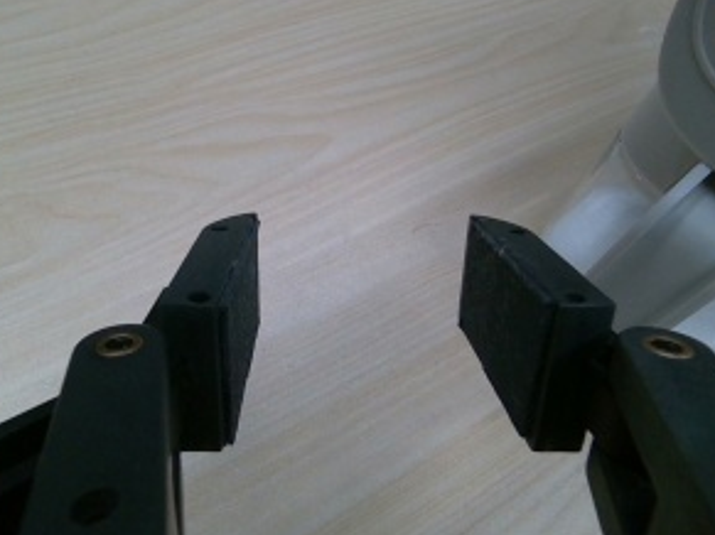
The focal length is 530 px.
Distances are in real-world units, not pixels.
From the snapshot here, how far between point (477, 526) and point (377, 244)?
0.100 meters

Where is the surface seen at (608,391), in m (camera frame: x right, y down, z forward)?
(0.036, 0.018, 0.079)

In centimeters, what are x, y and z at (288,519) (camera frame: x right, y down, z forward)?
(-1.9, 7.0, 14.8)

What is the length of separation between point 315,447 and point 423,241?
3.55 inches

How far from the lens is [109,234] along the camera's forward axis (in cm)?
18.4

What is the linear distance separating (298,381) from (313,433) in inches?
0.66

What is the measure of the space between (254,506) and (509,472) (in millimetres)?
78

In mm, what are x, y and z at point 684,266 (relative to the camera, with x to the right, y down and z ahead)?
(74, 0, 125)

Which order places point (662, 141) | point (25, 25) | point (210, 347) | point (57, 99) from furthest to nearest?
point (25, 25)
point (57, 99)
point (662, 141)
point (210, 347)

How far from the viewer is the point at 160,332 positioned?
0.075 metres

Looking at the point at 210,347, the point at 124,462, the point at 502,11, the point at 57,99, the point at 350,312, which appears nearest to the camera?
the point at 124,462

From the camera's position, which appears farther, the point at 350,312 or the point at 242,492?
the point at 350,312

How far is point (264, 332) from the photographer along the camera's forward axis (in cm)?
17.6

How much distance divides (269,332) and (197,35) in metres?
0.164

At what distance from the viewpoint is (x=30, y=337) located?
0.522ft

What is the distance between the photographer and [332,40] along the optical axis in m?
0.272

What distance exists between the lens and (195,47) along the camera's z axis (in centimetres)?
25.0

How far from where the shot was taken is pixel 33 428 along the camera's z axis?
6.8cm

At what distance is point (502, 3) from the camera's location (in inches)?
12.85

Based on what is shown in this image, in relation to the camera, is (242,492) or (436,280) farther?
(436,280)

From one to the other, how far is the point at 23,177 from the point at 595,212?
0.200 metres

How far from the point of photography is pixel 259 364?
0.170 metres

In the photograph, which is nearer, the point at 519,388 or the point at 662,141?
the point at 519,388
